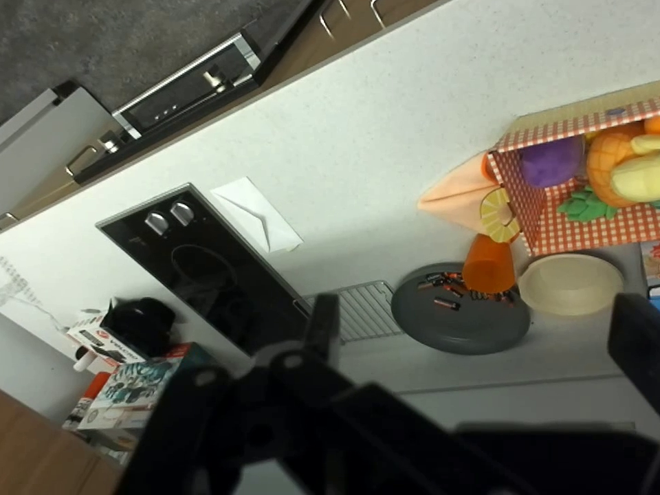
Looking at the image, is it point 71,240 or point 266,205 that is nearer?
point 266,205

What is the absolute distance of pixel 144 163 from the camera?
2.999 ft

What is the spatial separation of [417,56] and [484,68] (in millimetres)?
83

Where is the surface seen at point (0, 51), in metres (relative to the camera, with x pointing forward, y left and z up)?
(2.123, 1.299, 0.776)

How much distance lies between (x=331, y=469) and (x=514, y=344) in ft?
2.996

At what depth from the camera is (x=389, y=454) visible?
0.265 feet

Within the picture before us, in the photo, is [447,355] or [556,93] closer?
[556,93]

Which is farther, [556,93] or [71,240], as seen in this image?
[71,240]

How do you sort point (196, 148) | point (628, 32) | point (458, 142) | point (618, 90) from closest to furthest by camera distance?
point (628, 32) < point (618, 90) < point (458, 142) < point (196, 148)

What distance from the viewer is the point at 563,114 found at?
58.1cm

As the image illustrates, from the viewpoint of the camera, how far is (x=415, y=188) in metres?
0.771

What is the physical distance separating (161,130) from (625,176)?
0.903 m

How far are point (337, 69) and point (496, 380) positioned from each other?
63.2cm

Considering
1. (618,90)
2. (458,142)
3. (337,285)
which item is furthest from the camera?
(337,285)

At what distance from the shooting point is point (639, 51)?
53.4 cm

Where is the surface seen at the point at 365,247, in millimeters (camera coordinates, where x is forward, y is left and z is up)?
(901, -64, -1)

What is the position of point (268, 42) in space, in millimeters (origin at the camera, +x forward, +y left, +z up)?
(1005, 119, 402)

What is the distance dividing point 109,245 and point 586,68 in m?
0.986

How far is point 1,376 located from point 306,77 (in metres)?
1.483

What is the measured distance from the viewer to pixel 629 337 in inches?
5.52

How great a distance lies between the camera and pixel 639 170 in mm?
498

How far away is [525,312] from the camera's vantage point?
34.81 inches

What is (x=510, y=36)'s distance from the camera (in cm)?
56.5
